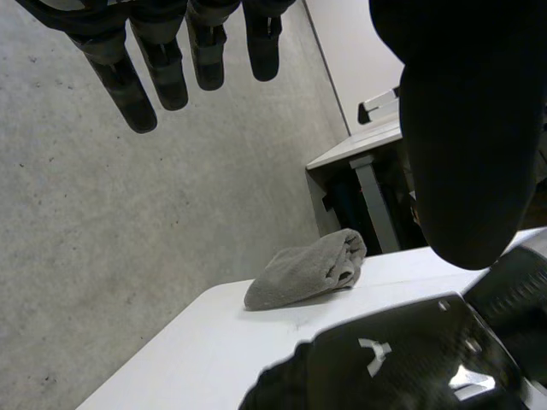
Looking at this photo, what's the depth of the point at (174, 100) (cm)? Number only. 19.7
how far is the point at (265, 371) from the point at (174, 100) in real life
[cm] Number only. 18.0
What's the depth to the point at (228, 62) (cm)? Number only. 127.8
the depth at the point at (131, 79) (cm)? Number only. 17.2
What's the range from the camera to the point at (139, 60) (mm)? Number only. 861
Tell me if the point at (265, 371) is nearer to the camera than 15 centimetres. no
